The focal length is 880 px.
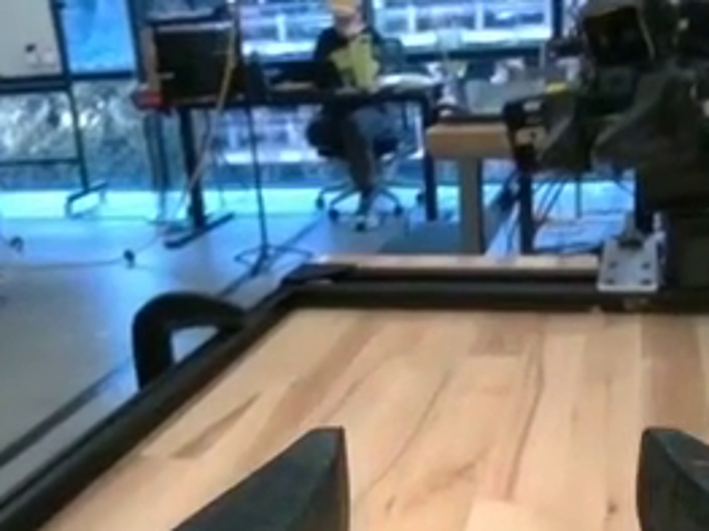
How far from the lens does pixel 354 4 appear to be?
4.275 m

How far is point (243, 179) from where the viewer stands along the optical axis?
4635 mm

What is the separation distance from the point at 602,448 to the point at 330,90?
3731 mm

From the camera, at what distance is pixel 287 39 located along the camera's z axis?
181.72 inches

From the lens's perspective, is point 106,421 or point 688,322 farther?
point 688,322

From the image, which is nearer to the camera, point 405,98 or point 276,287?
point 276,287

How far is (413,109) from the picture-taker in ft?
13.758

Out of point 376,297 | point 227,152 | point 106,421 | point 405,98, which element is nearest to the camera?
point 106,421

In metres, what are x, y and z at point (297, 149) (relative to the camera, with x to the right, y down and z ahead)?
(-0.277, -0.578, 4.495)

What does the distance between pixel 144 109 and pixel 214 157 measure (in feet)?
1.471

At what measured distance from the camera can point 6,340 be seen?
3.578 metres

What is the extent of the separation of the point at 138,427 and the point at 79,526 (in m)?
0.107

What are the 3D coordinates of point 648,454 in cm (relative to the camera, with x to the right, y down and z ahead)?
(3.5, 2.2, 10.0)

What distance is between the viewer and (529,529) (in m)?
0.432

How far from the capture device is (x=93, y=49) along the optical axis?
5017mm

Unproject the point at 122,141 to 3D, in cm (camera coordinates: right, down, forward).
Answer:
(-123.5, -65.7, 483.3)

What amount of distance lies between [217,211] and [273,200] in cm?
35.2

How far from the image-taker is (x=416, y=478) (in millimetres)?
497

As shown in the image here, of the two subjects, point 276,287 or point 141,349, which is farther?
point 276,287

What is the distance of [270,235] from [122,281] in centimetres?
76.0

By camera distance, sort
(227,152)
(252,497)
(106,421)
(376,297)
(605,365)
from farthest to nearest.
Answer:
(227,152) → (376,297) → (605,365) → (106,421) → (252,497)

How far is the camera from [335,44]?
420.6cm

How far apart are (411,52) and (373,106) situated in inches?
19.30
